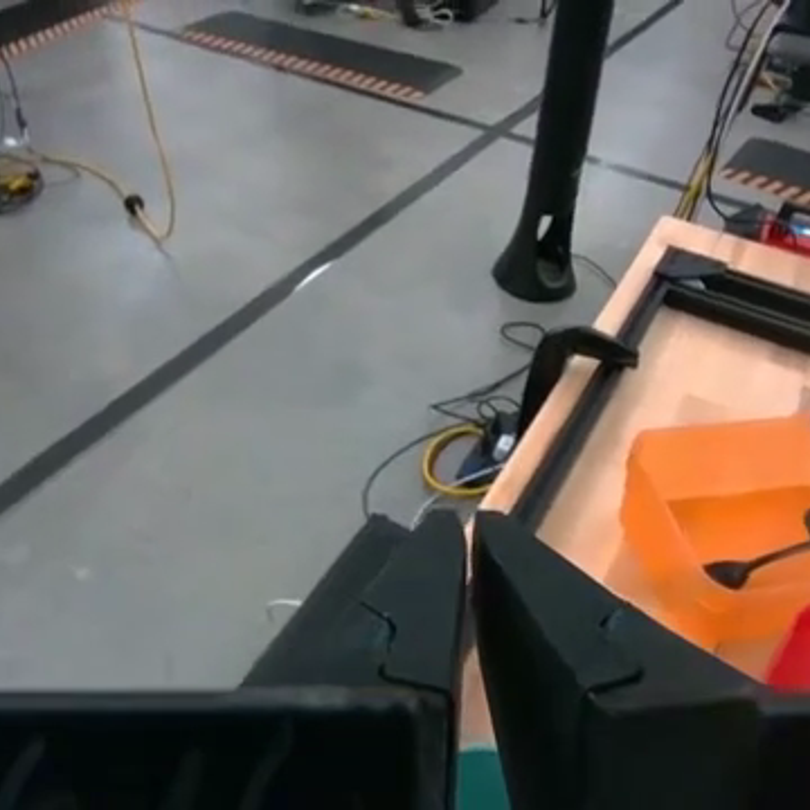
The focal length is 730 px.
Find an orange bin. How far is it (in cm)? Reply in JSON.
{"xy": [727, 480], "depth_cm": 52.1}
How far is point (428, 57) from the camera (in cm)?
366.6
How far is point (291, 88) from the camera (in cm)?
323.6
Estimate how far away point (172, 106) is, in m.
3.04
